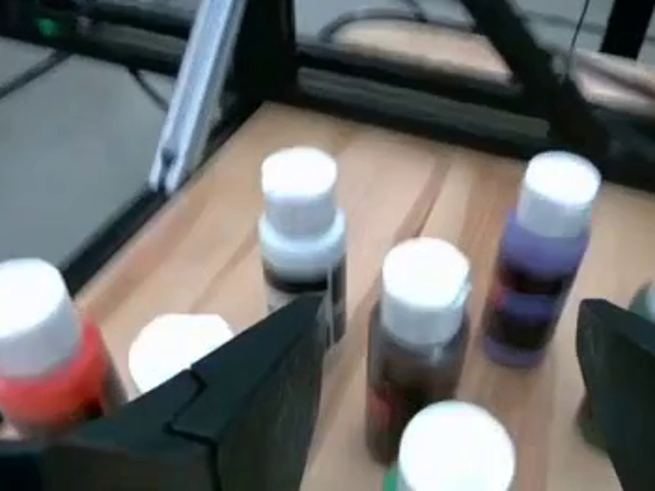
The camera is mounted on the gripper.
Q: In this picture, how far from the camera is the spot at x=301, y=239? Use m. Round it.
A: 0.22 m.
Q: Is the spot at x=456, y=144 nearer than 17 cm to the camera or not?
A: No.
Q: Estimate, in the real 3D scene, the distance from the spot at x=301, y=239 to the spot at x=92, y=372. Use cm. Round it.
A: 8 cm.
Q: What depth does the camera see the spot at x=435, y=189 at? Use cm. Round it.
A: 37 cm.
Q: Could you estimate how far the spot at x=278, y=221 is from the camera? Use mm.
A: 219 mm.
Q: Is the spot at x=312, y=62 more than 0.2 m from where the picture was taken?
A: Yes.
